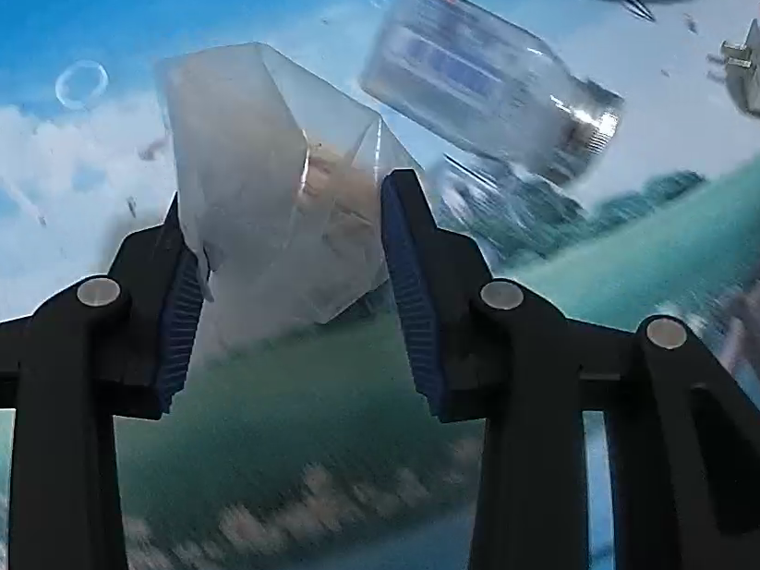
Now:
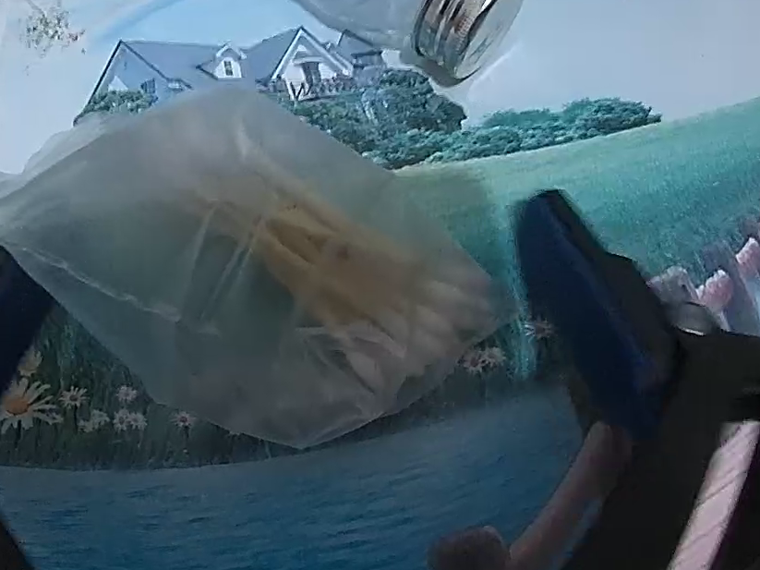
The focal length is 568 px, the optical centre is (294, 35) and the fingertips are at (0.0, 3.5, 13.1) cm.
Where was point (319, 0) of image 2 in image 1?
[460, 131]
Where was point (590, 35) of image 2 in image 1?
[650, 120]
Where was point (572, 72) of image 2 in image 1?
[644, 156]
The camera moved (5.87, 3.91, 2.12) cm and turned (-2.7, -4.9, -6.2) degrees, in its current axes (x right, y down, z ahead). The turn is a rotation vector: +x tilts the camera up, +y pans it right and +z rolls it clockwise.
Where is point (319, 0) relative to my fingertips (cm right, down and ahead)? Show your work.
Match in image 1: (460, 131)
Lens distortion: small
With the camera's turn undone = (460, 131) rotated by (2.7, 4.9, 6.2) degrees = (502, 126)
Disparity in x = 502 - 319 = 183 px
Pixels from centre = 502 - 294 = 208 px
Depth = (focal length × move right - pixels from centre × move ahead) / disparity = (568 × 5.87 - 208 × 2.12) / 183 = (3334.16 - 440.96) / 183 = 2893.2 / 183 = 15.8 cm
Right of the camera = (x - centre x) × depth / focal length = (319 - 294) × 15.8 / 568 = 0.7 cm
Down from the camera = (y - centre y) × depth / focal length = (0 - 35) × 15.8 / 568 = -1.0 cm
Offset = (right, down, depth) - fingertips = (0.7, -1.0, 15.8) - (0.0, 3.5, 13.1) = (0.7, -4.5, 2.7) cm
Between the fingers? no
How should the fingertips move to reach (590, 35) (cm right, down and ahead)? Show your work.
Match in image 1: (650, 120)
Lens distortion: too large to triangulate
Estimated depth ≈ 15.3 cm
Right of the camera ≈ 8.8 cm
Down from the camera ≈ 0.0 cm
Offset = (right, down, depth) - fingertips = (8.8, 0.0, 15.3) - (0.0, 3.5, 13.1) = (8.8, -3.5, 2.2) cm
Between the fingers? no
